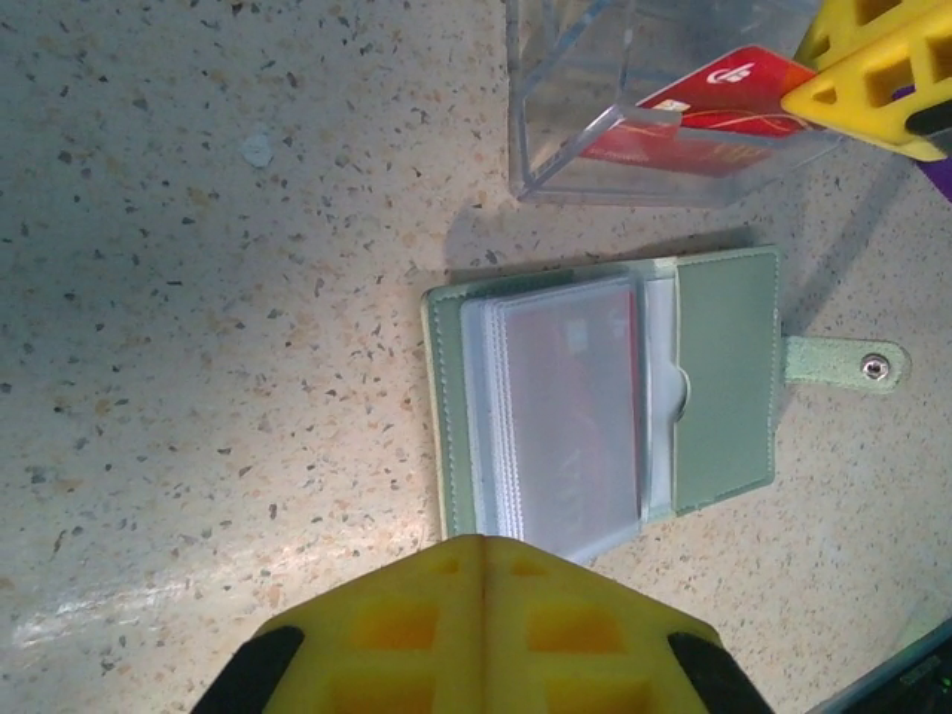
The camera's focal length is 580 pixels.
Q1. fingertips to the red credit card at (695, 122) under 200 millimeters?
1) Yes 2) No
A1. 1)

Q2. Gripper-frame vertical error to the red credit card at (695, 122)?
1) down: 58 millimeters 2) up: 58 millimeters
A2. 2)

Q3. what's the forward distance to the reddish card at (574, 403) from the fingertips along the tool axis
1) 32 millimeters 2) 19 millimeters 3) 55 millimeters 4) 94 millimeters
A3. 4)

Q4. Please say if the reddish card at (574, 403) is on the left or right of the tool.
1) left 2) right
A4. 2)

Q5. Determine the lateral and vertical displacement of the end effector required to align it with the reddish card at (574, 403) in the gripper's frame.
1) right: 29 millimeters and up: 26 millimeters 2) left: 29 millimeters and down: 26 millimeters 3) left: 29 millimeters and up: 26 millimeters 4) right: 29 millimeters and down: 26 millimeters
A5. 4)

